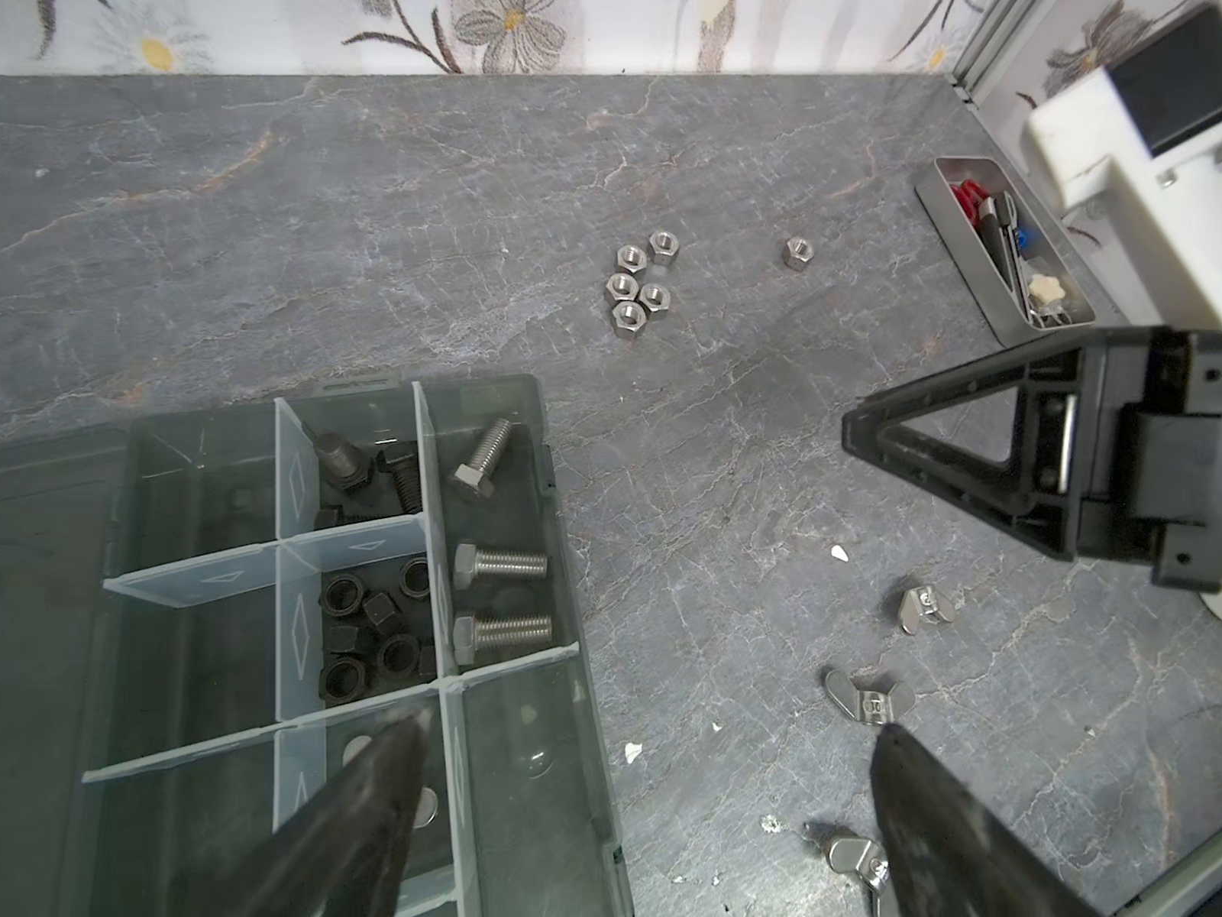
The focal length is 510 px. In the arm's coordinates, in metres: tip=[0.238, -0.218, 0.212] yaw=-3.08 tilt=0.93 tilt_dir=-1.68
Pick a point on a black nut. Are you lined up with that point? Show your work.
Black nut: pixel (343, 597)
Where the gripper would land if it went straight down: (559, 726)
Gap right in the picture ≈ -0.120 m
Gap up in the picture ≈ 0.059 m
Picture right, in the arm's axes = (cos(yaw), sin(yaw)) = (cos(-3.08), sin(-3.08)) = (-0.998, -0.062)
Picture up, in the arm's axes = (-sin(yaw), cos(yaw)) = (0.062, -0.998)
Move = gap right · picture right + gap up · picture up = -0.120 · (-0.998, -0.062) + 0.059 · (0.062, -0.998) = (0.123, -0.051) m
New position = tip + move = (0.238, -0.218) + (0.123, -0.051) = (0.361, -0.269) m
Length of the move = √(0.123² + (-0.051)²) = 0.133 m
Lined up (within 0.02 m)? 0.133 ≥ 0.02, so no
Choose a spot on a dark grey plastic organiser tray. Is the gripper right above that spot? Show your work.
Dark grey plastic organiser tray: pixel (53, 826)
Where the gripper would land if it went straight down: (559, 726)
Gap right in the picture ≈ -0.216 m
Gap up in the picture ≈ -0.034 m
Picture right, in the arm's axes = (cos(yaw), sin(yaw)) = (cos(-3.08), sin(-3.08)) = (-0.998, -0.062)
Picture up, in the arm's axes = (-sin(yaw), cos(yaw)) = (0.062, -0.998)
Move = gap right · picture right + gap up · picture up = -0.216 · (-0.998, -0.062) + (-0.034) · (0.062, -0.998) = (0.213, 0.047) m
New position = tip + move = (0.238, -0.218) + (0.213, 0.047) = (0.451, -0.171) m
Length of the move = √(0.213² + 0.047²) = 0.218 m
Lined up (within 0.02 m)? 0.218 ≥ 0.02, so no
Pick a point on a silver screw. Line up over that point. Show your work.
Silver screw: pixel (470, 475)
Where the gripper would land if it went straight down: (559, 726)
Gap right in the picture ≈ -0.060 m
Gap up in the picture ≈ 0.121 m
Picture right, in the arm's axes = (cos(yaw), sin(yaw)) = (cos(-3.08), sin(-3.08)) = (-0.998, -0.062)
Picture up, in the arm's axes = (-sin(yaw), cos(yaw)) = (0.062, -0.998)
Move = gap right · picture right + gap up · picture up = -0.060 · (-0.998, -0.062) + 0.121 · (0.062, -0.998) = (0.067, -0.117) m
New position = tip + move = (0.238, -0.218) + (0.067, -0.117) = (0.305, -0.335) m
Length of the move = √(0.067² + (-0.117)²) = 0.135 m
Lined up before the move (within 0.02 m)? 0.135 ≥ 0.02, so no
